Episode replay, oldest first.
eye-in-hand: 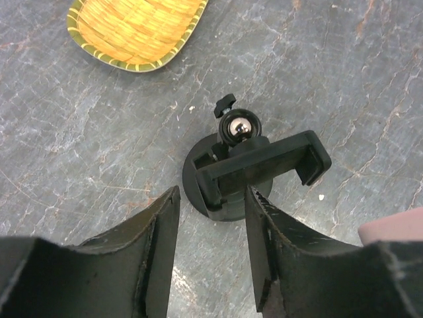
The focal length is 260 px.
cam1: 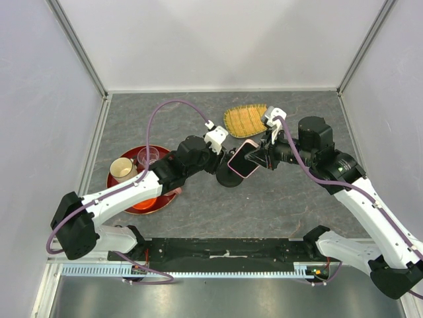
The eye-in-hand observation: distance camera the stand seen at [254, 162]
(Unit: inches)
5 in.
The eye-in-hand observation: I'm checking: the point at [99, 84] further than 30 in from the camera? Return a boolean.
False
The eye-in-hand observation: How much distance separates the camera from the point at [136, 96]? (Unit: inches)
14 in.
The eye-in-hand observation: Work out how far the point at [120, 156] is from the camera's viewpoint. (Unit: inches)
13 in.
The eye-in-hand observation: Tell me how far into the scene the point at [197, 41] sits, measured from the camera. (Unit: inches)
15 in.
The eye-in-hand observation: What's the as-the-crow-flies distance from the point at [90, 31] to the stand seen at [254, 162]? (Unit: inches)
13 in.
